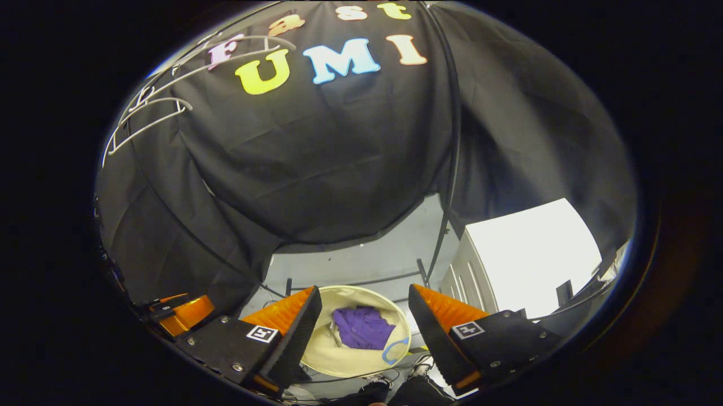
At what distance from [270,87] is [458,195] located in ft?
4.470

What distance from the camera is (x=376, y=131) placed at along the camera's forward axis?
2.902 feet

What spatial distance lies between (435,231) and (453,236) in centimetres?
12.1

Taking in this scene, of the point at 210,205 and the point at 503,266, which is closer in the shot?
the point at 503,266

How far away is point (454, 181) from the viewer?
1.123 ft

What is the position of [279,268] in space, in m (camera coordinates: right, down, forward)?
(-0.574, 0.479, 1.102)

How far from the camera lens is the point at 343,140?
2.909 ft

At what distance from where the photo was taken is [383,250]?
3.413ft

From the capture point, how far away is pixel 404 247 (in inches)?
40.14

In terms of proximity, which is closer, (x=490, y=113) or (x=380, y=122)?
(x=490, y=113)

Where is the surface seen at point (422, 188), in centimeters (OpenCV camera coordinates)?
(40.4, -14.4, 116.5)

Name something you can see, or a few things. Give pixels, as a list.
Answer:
- bare wire hanger (148, 115)
- hamper (339, 360)

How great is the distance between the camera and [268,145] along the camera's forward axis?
830mm

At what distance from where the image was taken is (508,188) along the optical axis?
64.2 cm

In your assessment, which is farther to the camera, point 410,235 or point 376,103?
point 410,235

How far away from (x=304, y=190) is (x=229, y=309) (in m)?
1.103

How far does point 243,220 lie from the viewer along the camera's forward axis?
1007 millimetres

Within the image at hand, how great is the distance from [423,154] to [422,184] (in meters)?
0.229
